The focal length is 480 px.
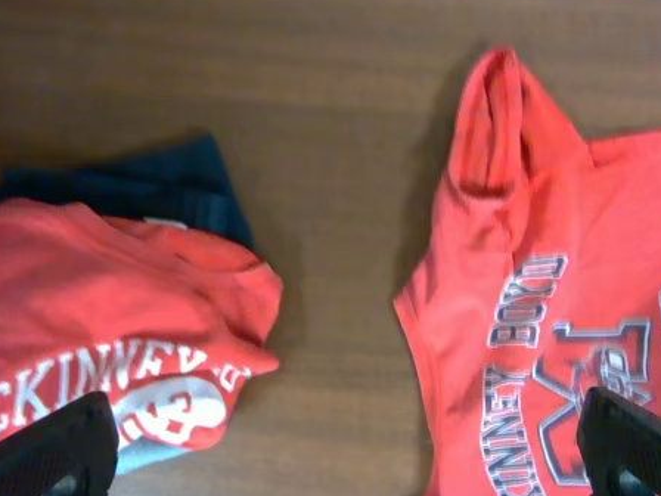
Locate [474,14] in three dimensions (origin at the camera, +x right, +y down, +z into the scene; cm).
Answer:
(14.8, -24.0, 48.2)

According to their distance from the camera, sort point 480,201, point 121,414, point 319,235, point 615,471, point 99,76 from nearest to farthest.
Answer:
point 615,471, point 121,414, point 480,201, point 319,235, point 99,76

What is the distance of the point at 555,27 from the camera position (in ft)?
1.553

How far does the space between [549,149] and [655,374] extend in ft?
0.750

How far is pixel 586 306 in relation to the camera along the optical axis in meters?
0.436

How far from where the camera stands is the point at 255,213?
47.5cm

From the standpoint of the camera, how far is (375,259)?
46.0cm

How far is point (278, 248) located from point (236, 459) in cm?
20.0

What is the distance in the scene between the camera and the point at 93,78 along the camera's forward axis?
0.508 m

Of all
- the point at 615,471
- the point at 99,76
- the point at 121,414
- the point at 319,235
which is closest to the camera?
the point at 615,471

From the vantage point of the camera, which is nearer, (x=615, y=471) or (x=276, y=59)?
(x=615, y=471)

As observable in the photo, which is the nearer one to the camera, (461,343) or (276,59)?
(461,343)

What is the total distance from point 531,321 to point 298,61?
340 mm

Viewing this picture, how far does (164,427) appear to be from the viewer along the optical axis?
390 millimetres

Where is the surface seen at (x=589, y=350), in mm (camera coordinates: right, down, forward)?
(240, 95, 431)

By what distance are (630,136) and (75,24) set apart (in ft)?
1.910

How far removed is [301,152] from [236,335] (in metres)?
0.188

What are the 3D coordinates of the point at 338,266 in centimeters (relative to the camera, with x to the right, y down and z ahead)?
(0.8, 1.8, 46.2)

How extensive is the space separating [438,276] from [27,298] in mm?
323

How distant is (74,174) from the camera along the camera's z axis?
446mm

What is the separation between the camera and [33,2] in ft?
1.723

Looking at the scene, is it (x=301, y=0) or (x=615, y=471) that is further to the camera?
(x=301, y=0)

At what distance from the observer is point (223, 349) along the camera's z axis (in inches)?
15.39
